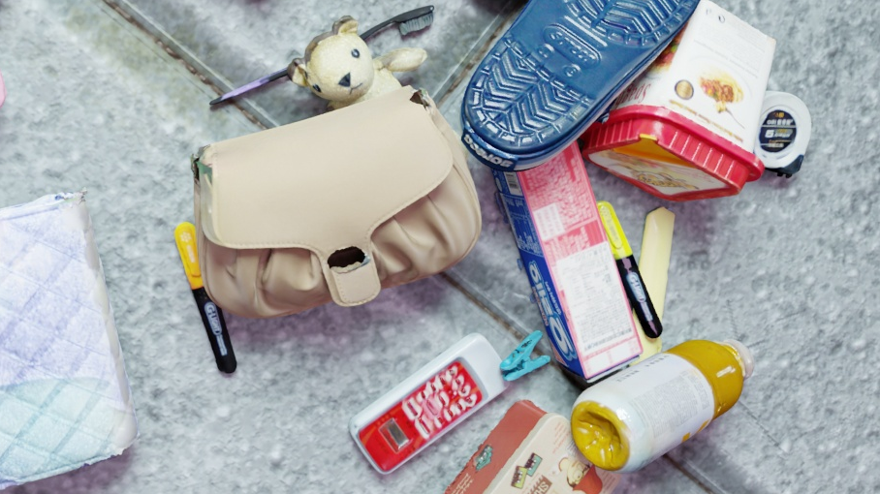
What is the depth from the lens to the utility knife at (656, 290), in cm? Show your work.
Edge pixels: (659, 207), (644, 358)
Real size across the view ~ 12.9 cm
Size in the image = sqrt((659 - 644)**2 + (358 - 207)**2) = 152 px
Focal length ~ 890 px
Distance = focal length * real size / size in the image = 890 * 12.9 / 152 = 75.5 cm
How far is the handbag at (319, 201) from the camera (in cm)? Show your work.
Edge pixels: (198, 259), (473, 179)
Real size across the view ~ 20.1 cm
Size in the image = sqrt((473 - 198)**2 + (259 - 179)**2) = 286 px
Distance = focal length * real size / size in the image = 890 * 20.1 / 286 = 62.5 cm
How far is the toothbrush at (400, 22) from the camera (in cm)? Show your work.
Edge pixels: (210, 101), (433, 17)
Real size across the view ~ 18.1 cm
Size in the image = sqrt((433 - 210)**2 + (101 - 17)**2) = 238 px
Distance = focal length * real size / size in the image = 890 * 18.1 / 238 = 67.7 cm
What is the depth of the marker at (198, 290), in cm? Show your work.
Edge pixels: (181, 223), (230, 373)
Real size across the view ~ 12.1 cm
Size in the image = sqrt((230 - 181)**2 + (373 - 223)**2) = 158 px
Distance = focal length * real size / size in the image = 890 * 12.1 / 158 = 68.2 cm
